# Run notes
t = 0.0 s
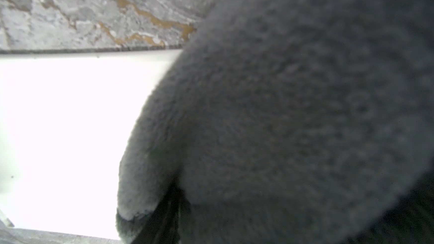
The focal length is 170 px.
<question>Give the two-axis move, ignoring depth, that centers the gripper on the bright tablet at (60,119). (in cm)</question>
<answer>9.0 cm to the left, 3.6 cm up</answer>
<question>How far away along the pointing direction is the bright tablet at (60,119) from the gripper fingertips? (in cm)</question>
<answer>approximately 1.7 cm</answer>
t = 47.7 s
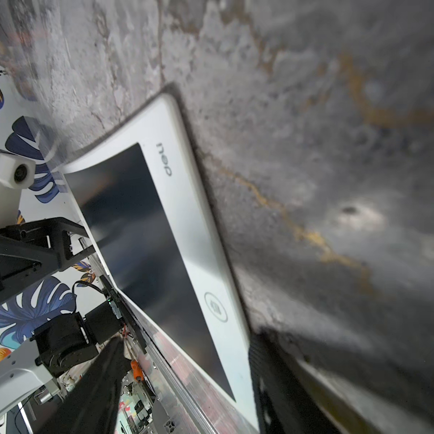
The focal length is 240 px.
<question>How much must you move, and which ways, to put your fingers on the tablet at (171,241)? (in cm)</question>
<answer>1.0 cm to the left, 2.6 cm up, 3.4 cm forward</answer>
